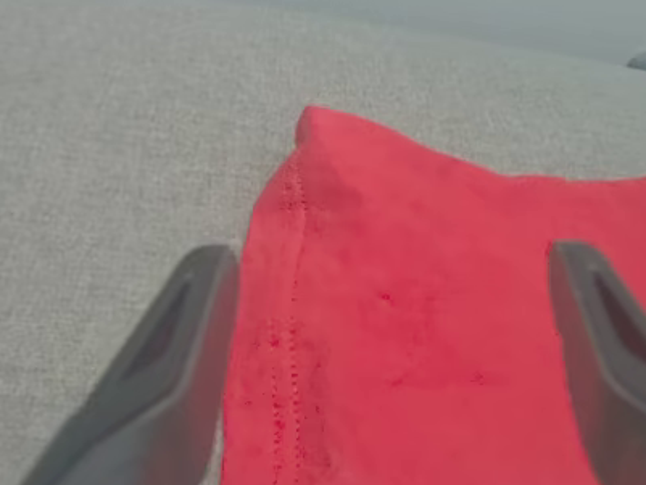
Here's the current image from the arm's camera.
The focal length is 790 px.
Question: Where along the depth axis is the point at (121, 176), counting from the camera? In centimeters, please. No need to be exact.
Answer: 25 cm

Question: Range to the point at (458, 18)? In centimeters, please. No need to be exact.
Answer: 64 cm

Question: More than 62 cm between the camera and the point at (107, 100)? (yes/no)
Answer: no

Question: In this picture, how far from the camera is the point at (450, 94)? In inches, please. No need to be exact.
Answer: 13 in

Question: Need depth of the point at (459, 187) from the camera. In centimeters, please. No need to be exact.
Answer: 25 cm

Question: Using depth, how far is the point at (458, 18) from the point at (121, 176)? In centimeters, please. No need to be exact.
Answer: 46 cm

